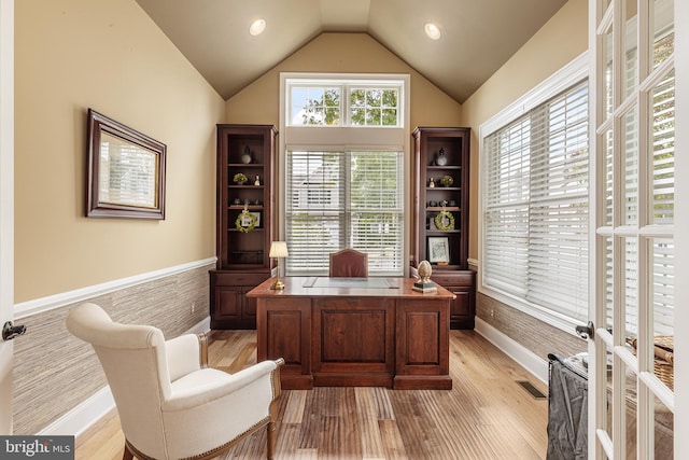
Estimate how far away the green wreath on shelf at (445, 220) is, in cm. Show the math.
Opposite edges: (445, 210), (445, 231)
Physical size: about 28.1 cm
Apparent size = 231 - 210 = 21 px
Focal length: about 360 px
Depth = focal length * physical size / apparent size = 360 * 28.1 / 21 = 481.7 cm
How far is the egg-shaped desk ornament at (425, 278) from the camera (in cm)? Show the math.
Opposite edges: (424, 260), (424, 293)
Physical size: about 27.8 cm
Apparent size = 293 - 260 = 33 px
Depth = focal length * physical size / apparent size = 360 * 27.8 / 33 = 303.3 cm
